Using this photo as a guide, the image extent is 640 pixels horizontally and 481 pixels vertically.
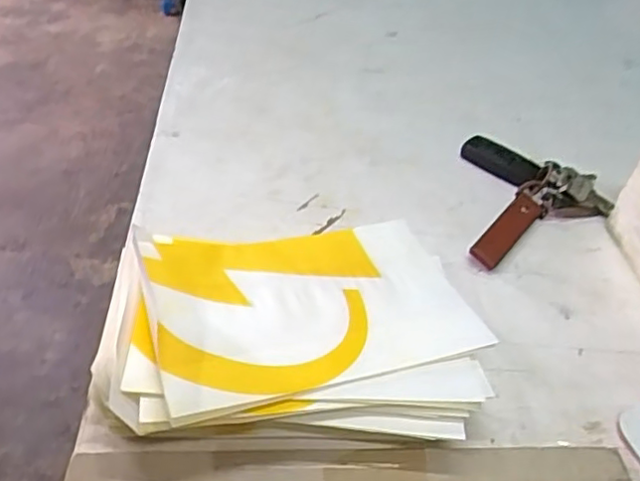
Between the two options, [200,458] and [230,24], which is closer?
[200,458]

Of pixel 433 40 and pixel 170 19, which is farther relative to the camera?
pixel 170 19

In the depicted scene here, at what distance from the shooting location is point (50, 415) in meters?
1.098

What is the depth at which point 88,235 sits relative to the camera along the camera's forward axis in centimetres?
146.2

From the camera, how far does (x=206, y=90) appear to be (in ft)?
1.938

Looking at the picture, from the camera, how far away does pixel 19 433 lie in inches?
42.54

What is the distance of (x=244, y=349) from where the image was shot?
1.069 feet

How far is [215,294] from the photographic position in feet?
1.164

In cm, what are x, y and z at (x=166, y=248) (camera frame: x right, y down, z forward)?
(-8.7, 0.5, 36.9)

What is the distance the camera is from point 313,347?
12.95 inches

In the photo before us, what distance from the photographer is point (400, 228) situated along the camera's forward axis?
1.370ft

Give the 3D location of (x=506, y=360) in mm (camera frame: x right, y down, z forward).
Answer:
(109, 70, 380)

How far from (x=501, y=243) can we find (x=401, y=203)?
0.257 feet

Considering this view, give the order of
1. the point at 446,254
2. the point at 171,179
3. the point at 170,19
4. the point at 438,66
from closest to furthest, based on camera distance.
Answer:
the point at 446,254
the point at 171,179
the point at 438,66
the point at 170,19

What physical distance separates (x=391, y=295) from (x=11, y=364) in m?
1.039

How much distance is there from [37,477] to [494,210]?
2.938 ft

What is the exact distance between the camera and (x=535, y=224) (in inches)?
18.69

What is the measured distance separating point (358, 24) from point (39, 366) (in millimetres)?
885

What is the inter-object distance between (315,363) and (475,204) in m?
0.217

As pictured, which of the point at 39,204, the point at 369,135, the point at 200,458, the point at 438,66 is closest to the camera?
the point at 200,458

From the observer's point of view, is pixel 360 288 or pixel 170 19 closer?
pixel 360 288

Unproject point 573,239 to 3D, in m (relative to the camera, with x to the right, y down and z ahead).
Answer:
(0.183, -0.001, 0.467)

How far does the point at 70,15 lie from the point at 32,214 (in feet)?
3.775
